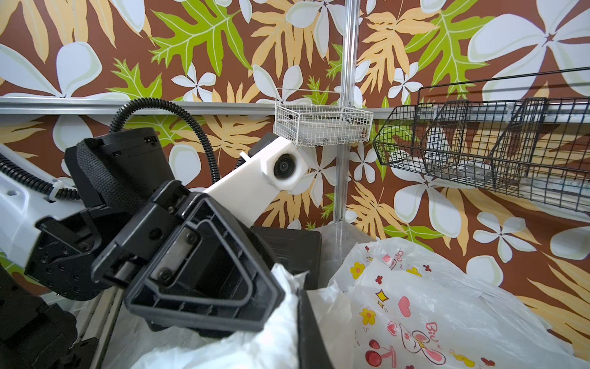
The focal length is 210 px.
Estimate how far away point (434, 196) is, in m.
0.544
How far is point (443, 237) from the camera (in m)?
0.538
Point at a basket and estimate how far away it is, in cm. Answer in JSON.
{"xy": [310, 124], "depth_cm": 54.7}
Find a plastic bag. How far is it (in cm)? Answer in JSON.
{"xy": [431, 318], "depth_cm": 33.3}
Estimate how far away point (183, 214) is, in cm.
12.6
